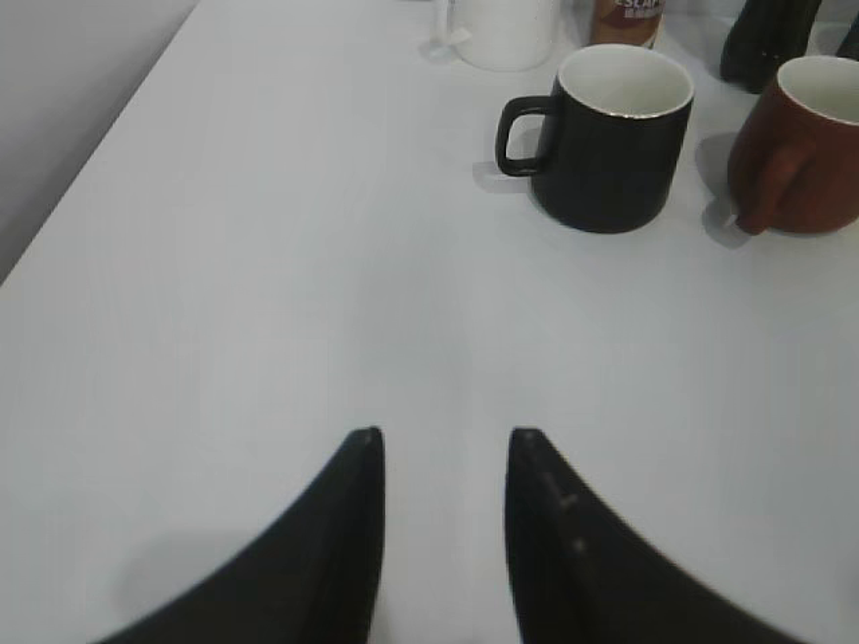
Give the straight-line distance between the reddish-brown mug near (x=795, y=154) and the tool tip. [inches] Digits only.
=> 13.9
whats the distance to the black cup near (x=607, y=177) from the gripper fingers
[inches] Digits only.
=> 12.3
